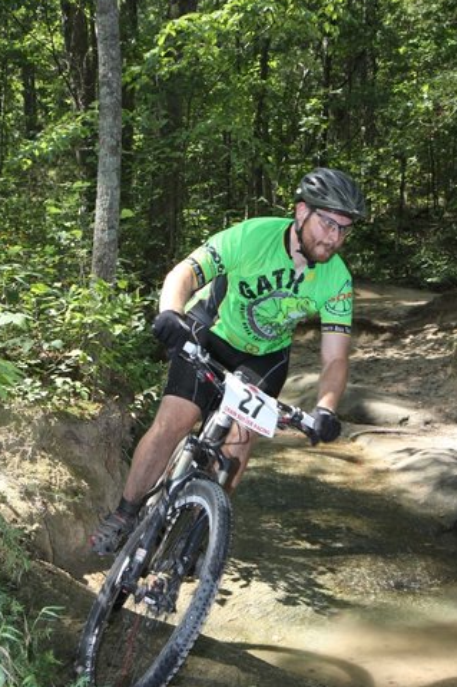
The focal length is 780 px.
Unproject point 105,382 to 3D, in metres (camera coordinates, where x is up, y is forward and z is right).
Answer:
(-0.31, 6.34, -1.00)

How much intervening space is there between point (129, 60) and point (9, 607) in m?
10.7

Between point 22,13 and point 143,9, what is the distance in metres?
9.44

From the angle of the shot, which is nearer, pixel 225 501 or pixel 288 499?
pixel 225 501

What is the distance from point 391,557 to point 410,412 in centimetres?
429

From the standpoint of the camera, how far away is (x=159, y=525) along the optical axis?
3.37 meters

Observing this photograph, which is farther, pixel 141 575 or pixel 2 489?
pixel 2 489

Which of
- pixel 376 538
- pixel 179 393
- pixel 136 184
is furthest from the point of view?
pixel 136 184

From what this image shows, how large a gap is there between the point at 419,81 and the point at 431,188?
953cm

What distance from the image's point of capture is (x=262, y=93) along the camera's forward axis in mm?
14970

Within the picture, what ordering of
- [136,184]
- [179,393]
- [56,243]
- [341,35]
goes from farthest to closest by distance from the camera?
[341,35] → [136,184] → [56,243] → [179,393]

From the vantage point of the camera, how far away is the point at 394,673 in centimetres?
441

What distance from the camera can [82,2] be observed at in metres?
11.5

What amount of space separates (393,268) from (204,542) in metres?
17.6

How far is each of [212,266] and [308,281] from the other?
493mm

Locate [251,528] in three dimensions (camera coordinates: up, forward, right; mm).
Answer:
(-1565, 6581, 194)

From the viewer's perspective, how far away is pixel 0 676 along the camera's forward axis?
173 cm

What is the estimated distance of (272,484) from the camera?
766cm

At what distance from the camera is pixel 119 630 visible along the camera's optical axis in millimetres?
3420

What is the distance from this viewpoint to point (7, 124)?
27.4 metres

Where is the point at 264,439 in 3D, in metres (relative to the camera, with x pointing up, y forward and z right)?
(-1.12, 9.12, 0.42)

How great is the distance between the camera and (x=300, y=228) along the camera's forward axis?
386 cm
